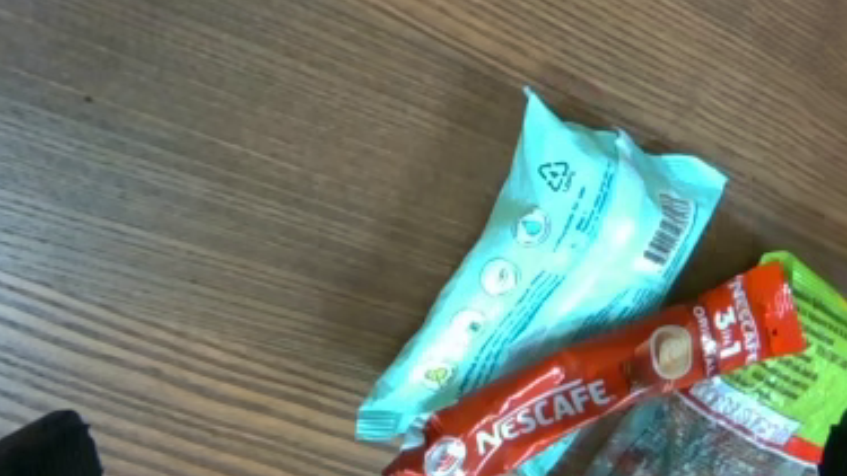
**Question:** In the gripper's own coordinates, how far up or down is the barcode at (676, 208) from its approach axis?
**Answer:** Shift 3.9 centimetres down.

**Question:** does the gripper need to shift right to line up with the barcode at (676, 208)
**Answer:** yes

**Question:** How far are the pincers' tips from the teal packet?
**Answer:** Something like 14.0 centimetres.

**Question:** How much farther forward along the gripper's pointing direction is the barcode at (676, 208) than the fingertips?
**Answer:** Something like 14.4 centimetres.

